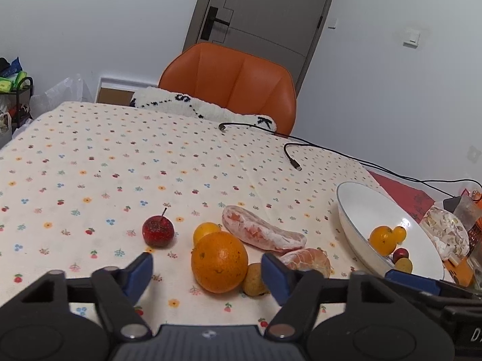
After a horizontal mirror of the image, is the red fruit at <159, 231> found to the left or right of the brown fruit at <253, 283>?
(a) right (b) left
a
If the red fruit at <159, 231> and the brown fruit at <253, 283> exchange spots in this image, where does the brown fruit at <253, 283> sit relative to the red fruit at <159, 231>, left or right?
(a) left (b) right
a
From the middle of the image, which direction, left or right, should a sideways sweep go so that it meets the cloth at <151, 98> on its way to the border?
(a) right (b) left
b
